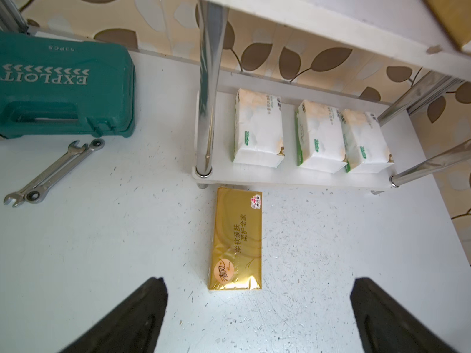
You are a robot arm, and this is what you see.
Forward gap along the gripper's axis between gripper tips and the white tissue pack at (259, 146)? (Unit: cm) Still 26.7 centimeters.
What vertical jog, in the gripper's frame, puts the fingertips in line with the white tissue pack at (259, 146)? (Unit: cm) It's 2.4 centimeters down in the gripper's frame.
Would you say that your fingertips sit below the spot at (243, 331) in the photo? No.
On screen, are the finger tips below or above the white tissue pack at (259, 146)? The finger tips appear below the white tissue pack at (259, 146) in the shot.
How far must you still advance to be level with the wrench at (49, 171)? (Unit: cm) Still 24.6 centimeters.
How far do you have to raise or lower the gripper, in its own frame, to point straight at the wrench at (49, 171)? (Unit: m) You'd move 0.059 meters down.
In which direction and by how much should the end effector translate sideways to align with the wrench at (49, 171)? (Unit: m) It comes to 0.364 meters to the left.
